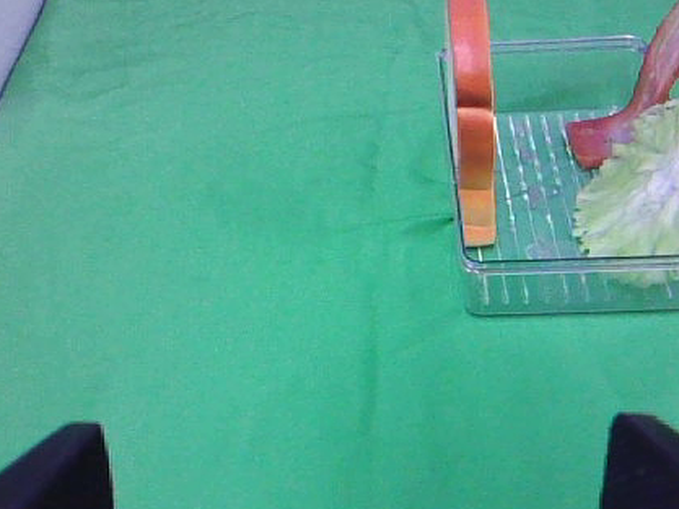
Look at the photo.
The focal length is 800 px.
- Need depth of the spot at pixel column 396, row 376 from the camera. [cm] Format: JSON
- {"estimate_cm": 41.8}
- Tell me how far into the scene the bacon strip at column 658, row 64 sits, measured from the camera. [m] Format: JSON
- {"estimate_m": 0.479}
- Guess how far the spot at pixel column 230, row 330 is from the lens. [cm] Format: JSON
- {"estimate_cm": 44.4}
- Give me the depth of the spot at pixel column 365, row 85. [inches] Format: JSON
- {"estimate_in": 22.9}
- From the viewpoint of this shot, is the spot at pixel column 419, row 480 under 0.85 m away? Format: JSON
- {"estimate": true}
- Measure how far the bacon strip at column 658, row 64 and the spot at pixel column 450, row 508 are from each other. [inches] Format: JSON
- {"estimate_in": 11.4}
